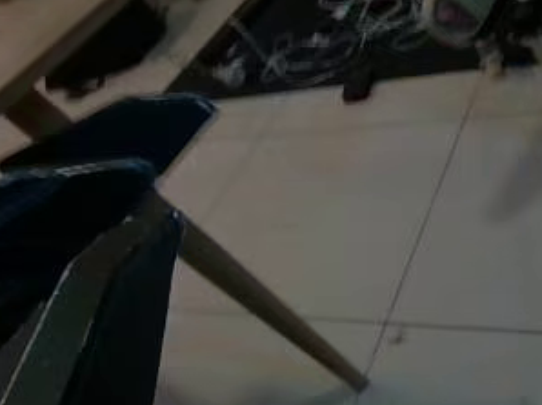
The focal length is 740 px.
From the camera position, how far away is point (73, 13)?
0.88 meters

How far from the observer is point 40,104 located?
2.716 ft

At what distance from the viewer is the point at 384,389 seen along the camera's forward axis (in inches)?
46.91

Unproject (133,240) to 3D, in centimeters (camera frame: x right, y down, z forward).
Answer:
(-1.7, 0.5, 9.6)

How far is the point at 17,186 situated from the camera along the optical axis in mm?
168

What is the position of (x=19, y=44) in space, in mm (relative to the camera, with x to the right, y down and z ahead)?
(-296, -188, 886)

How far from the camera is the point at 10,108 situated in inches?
31.15

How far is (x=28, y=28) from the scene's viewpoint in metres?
0.92

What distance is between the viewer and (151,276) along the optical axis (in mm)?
99

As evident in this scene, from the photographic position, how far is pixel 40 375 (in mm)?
76

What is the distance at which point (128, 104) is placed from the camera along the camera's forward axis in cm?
23.0
